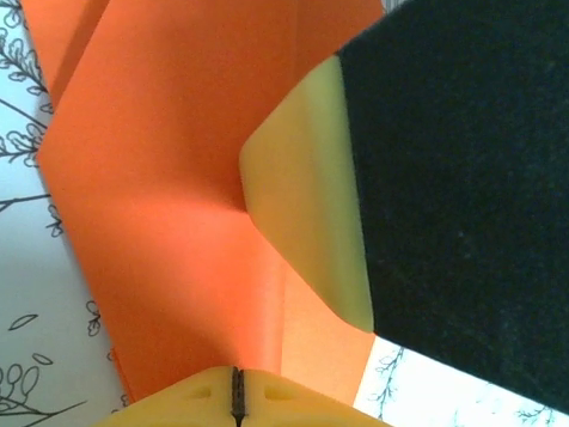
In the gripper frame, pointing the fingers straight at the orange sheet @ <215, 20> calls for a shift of 5 mm to the left and 67 mm up.
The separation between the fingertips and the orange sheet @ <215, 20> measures 77 mm.
